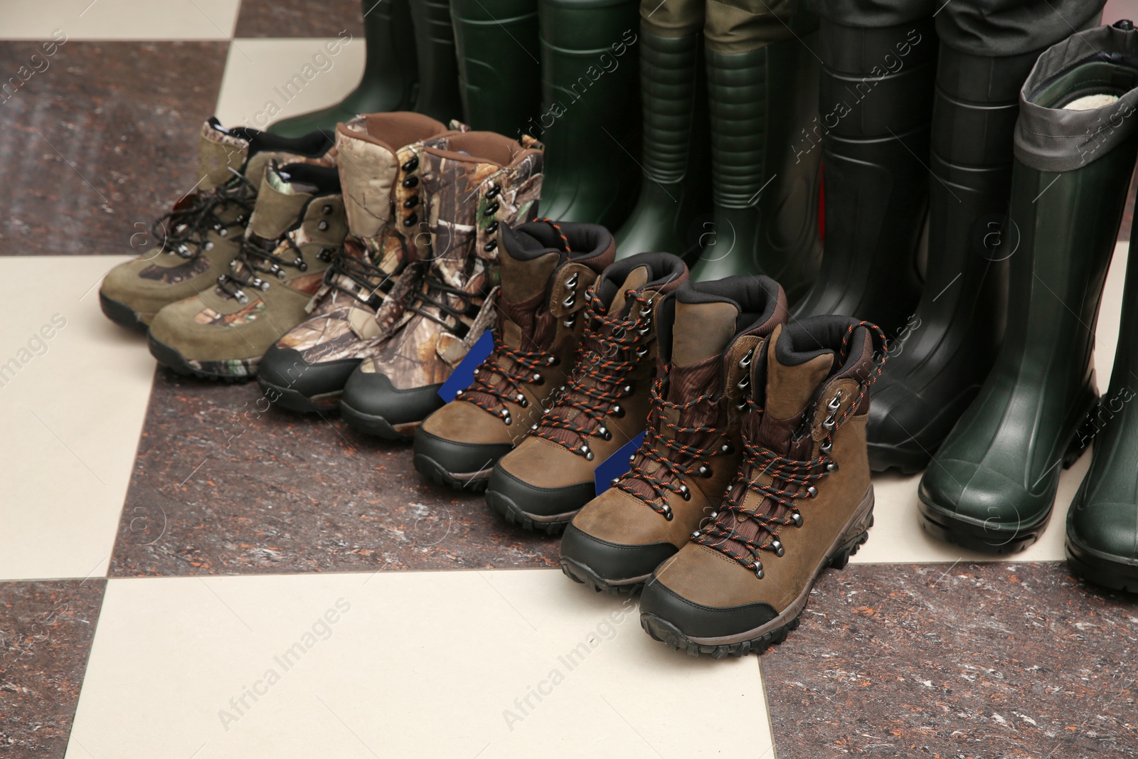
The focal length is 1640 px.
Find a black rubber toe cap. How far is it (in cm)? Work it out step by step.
Location: (701, 614)
Endpoints: (641, 602), (772, 619)
Span in pixels = √((772 - 641)² + (619 - 602)²) = 132 px
Actual span ≈ 9.7 cm
Distance = focal length · actual span / span in pixels = 1640 · 9.7 / 132 = 120.5 cm
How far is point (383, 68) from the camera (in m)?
1.902
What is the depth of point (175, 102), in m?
2.101
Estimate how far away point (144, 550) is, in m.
1.347
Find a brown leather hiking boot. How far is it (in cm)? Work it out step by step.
Location: (777, 497)
Endpoints: (705, 651), (859, 324)
Span in pixels = √((859 - 705)² + (651 - 324)²) = 361 px
Actual span ≈ 27.1 cm
Distance = focal length · actual span / span in pixels = 1640 · 27.1 / 361 = 123.1 cm
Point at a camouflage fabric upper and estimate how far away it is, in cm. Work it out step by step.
Location: (453, 265)
Endpoints: (398, 386), (503, 138)
Span in pixels = √((503 - 398)² + (386 - 138)²) = 269 px
Actual span ≈ 23.7 cm
Distance = focal length · actual span / span in pixels = 1640 · 23.7 / 269 = 144.5 cm
